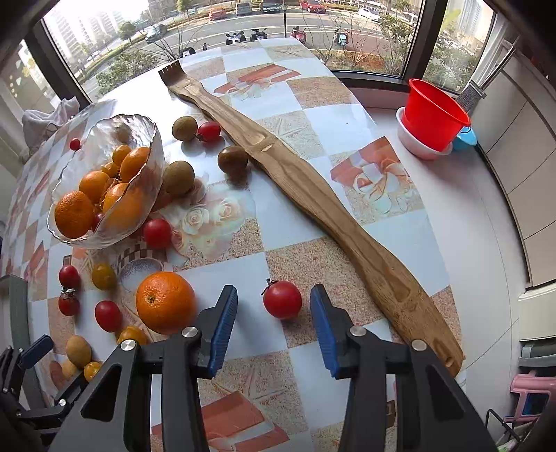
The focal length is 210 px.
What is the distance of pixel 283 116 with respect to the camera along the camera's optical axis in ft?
0.58

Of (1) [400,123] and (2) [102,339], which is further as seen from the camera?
(1) [400,123]

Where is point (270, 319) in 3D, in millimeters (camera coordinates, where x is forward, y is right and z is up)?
(124, -1, -50)

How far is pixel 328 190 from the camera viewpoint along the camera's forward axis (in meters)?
0.14

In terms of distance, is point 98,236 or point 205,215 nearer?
point 98,236

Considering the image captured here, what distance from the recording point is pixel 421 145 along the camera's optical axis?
732 mm

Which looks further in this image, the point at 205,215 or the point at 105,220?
the point at 205,215

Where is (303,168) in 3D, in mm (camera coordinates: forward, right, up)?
(145, 22, 49)

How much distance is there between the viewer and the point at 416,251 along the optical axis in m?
0.13

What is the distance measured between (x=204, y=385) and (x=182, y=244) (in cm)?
10.0

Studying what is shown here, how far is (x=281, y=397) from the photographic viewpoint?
4.18 inches

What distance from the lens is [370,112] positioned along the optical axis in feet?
3.07

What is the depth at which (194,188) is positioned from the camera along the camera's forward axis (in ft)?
0.52

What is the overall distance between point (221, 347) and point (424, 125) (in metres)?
1.05

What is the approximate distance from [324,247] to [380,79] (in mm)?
1221

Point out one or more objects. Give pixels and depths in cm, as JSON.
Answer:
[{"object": "red tomato", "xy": [282, 299], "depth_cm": 11.0}]

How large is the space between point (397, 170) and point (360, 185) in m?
0.04

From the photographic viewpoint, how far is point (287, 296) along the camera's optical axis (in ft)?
0.36
